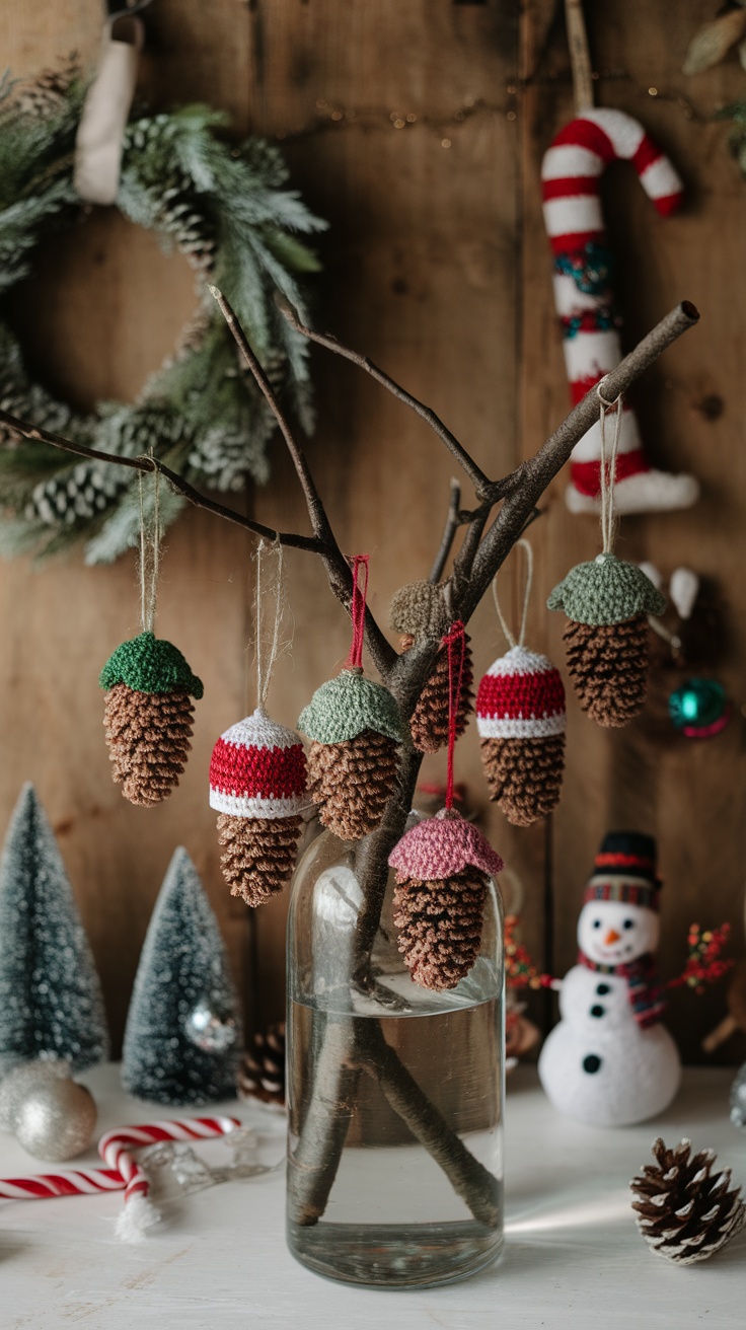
Along its longest axis, the glass vase measures 23.6 centimeters.
Comparing the snowman figurine and the glass vase, the smaller distance from the camera belongs to the glass vase.
In terms of distance to the camera, between the crochet pine cone ornament seen at <258, 805> and the red and white striped candy cane seen at <597, 297> the larger belongs to the red and white striped candy cane.
For the glass vase, the width is 11.6 centimeters.
